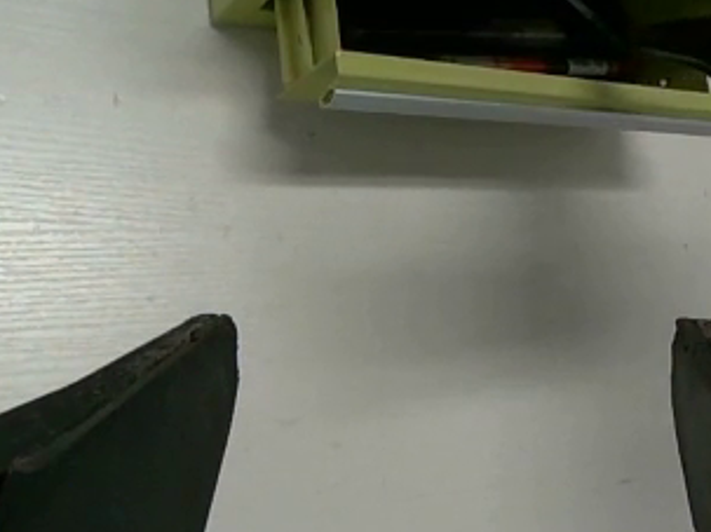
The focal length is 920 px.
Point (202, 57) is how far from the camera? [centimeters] 42.5 cm.
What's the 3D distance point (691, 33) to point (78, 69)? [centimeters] 25.4 cm.
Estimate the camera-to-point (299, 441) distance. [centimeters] 41.0 cm.
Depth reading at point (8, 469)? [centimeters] 8.9 cm.
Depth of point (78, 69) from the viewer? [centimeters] 39.7 cm.
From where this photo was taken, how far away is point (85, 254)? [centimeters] 38.4 cm.
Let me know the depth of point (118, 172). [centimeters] 39.7 cm.
